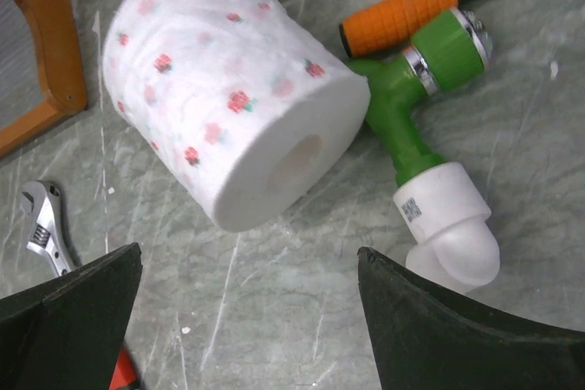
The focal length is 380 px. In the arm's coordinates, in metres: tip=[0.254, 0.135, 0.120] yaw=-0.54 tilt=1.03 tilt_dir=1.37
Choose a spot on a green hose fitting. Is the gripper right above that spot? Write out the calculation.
Green hose fitting: at (444, 60)
Spot straight below the gripper: (335, 244)
Gap right in the picture ≈ 0.070 m
Gap up in the picture ≈ 0.095 m
Picture right, in the arm's axes = (cos(yaw), sin(yaw)) = (cos(-0.54), sin(-0.54)) = (0.858, -0.514)
Picture up, in the arm's axes = (-sin(yaw), cos(yaw)) = (0.514, 0.858)
Move = gap right * picture right + gap up * picture up = 0.070 * (0.858, -0.514) + 0.095 * (0.514, 0.858) = (0.109, 0.046) m
New position = tip + move = (0.254, 0.135) + (0.109, 0.046) = (0.363, 0.181) m
Length of the move = sqrt(0.109^2 + 0.046^2) = 0.118 m
Lined up (within 0.02 m)? 0.118 >= 0.02, so no
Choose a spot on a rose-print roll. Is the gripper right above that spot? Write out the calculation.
Rose-print roll: at (231, 90)
Spot straight below the gripper: (335, 244)
Gap right in the picture ≈ -0.012 m
Gap up in the picture ≈ 0.070 m
Picture right, in the arm's axes = (cos(yaw), sin(yaw)) = (cos(-0.54), sin(-0.54)) = (0.858, -0.514)
Picture up, in the arm's axes = (-sin(yaw), cos(yaw)) = (0.514, 0.858)
Move = gap right * picture right + gap up * picture up = -0.012 * (0.858, -0.514) + 0.070 * (0.514, 0.858) = (0.026, 0.066) m
New position = tip + move = (0.254, 0.135) + (0.026, 0.066) = (0.280, 0.201) m
Length of the move = sqrt(0.026^2 + 0.066^2) = 0.071 m
Lined up (within 0.02 m)? 0.071 >= 0.02, so no
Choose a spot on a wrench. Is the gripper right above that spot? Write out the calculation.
Wrench: at (41, 203)
Spot straight below the gripper: (335, 244)
Gap right in the picture ≈ -0.283 m
Gap up in the picture ≈ 0.035 m
Picture right, in the arm's axes = (cos(yaw), sin(yaw)) = (cos(-0.54), sin(-0.54)) = (0.858, -0.514)
Picture up, in the arm's axes = (-sin(yaw), cos(yaw)) = (0.514, 0.858)
Move = gap right * picture right + gap up * picture up = -0.283 * (0.858, -0.514) + 0.035 * (0.514, 0.858) = (-0.225, 0.175) m
New position = tip + move = (0.254, 0.135) + (-0.225, 0.175) = (0.029, 0.310) m
Length of the move = sqrt((-0.225)^2 + 0.175^2) = 0.285 m
Lined up (within 0.02 m)? 0.285 >= 0.02, so no
